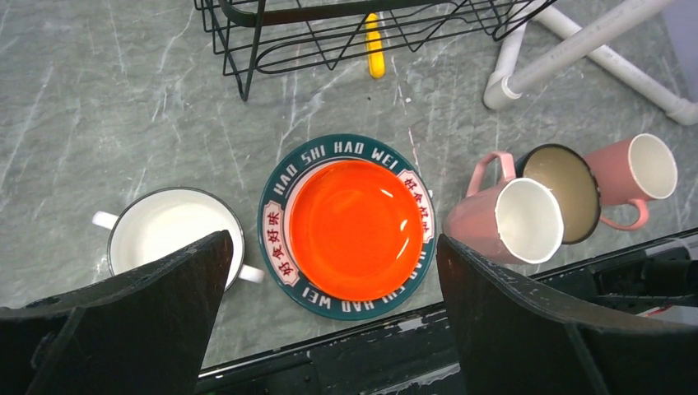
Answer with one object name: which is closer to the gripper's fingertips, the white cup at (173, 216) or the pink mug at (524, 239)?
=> The white cup.
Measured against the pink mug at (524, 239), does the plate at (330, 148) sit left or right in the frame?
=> Left.
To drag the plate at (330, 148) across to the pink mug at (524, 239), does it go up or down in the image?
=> Down.
